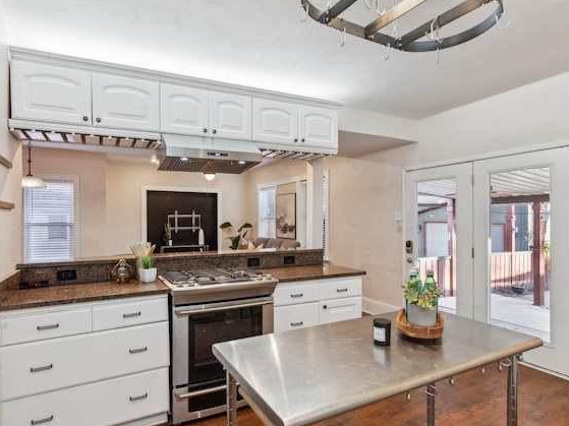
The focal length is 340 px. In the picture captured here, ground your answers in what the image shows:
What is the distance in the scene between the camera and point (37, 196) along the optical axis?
4.82m

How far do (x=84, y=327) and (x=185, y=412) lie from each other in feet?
2.82

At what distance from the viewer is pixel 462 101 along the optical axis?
141 inches

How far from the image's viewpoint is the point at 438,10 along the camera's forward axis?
6.60 ft

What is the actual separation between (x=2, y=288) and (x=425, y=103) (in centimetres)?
388

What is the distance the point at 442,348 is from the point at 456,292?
103 inches

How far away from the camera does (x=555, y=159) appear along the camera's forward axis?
3.00 m

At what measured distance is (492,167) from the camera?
11.3 feet

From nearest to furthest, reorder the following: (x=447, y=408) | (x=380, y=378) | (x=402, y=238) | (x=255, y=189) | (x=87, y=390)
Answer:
(x=380, y=378), (x=87, y=390), (x=447, y=408), (x=402, y=238), (x=255, y=189)

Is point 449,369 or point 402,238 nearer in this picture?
point 449,369

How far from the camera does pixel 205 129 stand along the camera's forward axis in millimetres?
2702

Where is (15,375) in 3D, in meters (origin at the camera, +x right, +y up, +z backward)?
(-1.49, -0.90, -1.84)

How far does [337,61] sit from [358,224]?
2854 millimetres

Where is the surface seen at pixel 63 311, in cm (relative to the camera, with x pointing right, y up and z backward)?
(-130, -58, -198)

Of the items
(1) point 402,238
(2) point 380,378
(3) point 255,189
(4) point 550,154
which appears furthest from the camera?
(3) point 255,189

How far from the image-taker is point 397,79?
302 centimetres

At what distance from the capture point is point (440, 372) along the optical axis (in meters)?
1.28

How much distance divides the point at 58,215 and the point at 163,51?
12.1 feet

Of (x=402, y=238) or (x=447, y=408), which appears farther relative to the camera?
(x=402, y=238)

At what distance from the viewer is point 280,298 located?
8.79 feet

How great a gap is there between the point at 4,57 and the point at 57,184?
3.41 meters

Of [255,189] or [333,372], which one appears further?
[255,189]

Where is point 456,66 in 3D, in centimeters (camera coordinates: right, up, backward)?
(137, 117, -279)
